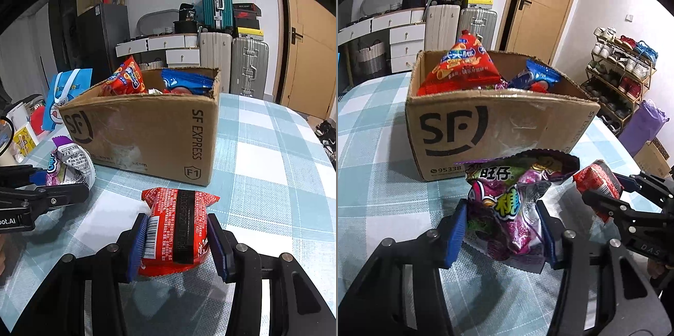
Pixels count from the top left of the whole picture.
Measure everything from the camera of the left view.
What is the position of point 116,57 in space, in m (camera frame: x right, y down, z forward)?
(-0.692, -1.459, 1.632)

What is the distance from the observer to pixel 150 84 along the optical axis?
275 mm

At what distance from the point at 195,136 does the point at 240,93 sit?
1608mm

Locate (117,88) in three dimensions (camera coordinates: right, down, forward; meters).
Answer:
(-0.069, -0.108, 0.190)

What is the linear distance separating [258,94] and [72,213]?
5.716 ft

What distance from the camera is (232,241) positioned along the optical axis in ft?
0.255

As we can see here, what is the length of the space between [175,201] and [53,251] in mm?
163

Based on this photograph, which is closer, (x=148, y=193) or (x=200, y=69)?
(x=148, y=193)

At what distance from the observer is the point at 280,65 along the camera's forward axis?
4.185ft

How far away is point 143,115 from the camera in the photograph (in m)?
0.143

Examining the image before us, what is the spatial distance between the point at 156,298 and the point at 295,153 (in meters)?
0.298

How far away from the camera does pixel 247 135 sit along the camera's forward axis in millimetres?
260

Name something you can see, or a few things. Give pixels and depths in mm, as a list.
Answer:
- checked worktop (260, 160): 209 mm
- red snack packet (177, 227): 101 mm

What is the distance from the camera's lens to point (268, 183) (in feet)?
0.582

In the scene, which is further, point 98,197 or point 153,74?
point 153,74

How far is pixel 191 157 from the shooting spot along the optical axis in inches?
6.27

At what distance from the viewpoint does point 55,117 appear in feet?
1.720

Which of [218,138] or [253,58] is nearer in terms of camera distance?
[218,138]
